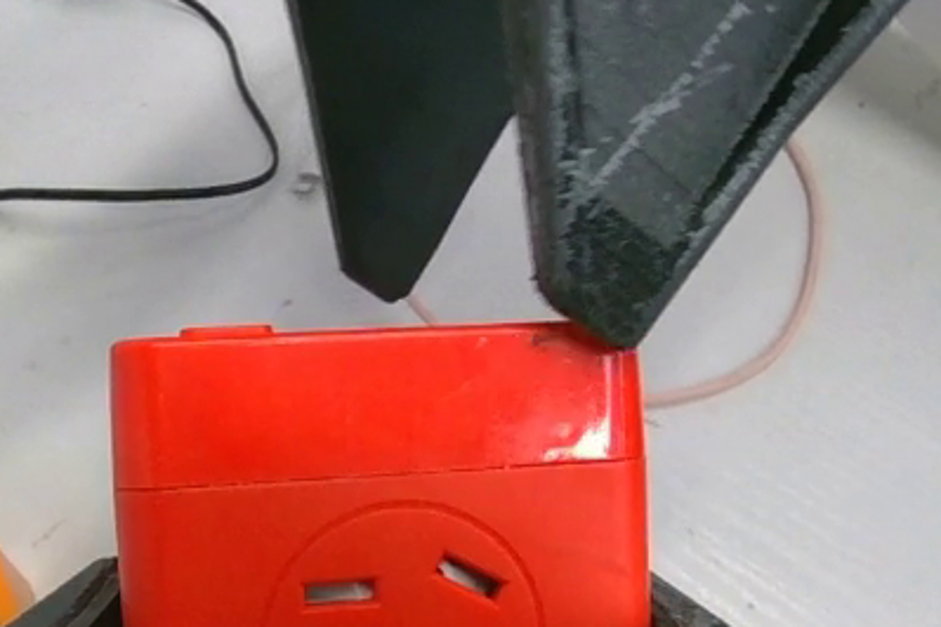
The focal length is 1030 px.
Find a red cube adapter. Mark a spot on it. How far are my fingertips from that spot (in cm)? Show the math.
Where the fingertips would meet: pixel (384, 590), depth ≈ 14.9 cm
Red cube adapter: pixel (380, 595), depth ≈ 11.3 cm
Ahead = object depth - fingertip depth = 11.3 - 14.9 = -3.6 cm
Right of the fingertips ≈ 0.0 cm
Down from the fingertips ≈ -0.4 cm
Straight-line distance = √(ahead² + right² + down²) = √((-3.6)² + 0.0² + (-0.4)²) = 3.6 cm
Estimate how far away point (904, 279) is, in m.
0.315
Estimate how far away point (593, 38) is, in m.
0.105
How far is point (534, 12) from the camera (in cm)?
10.5
